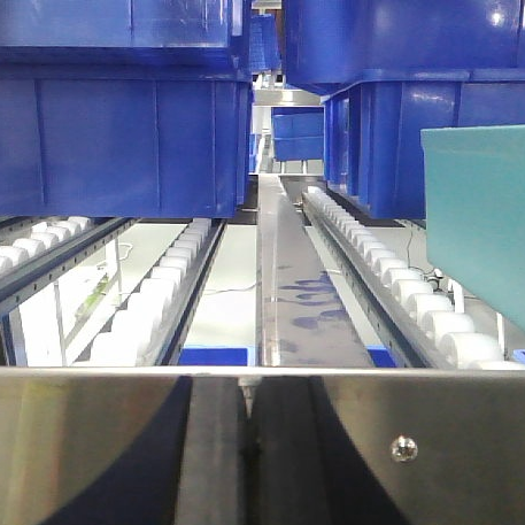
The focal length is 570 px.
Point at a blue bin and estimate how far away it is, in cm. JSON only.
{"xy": [103, 140], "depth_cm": 66.2}
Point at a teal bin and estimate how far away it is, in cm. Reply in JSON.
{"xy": [524, 198], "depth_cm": 29.9}
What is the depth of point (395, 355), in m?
0.375
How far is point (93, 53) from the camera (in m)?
0.572
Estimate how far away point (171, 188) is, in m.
0.681
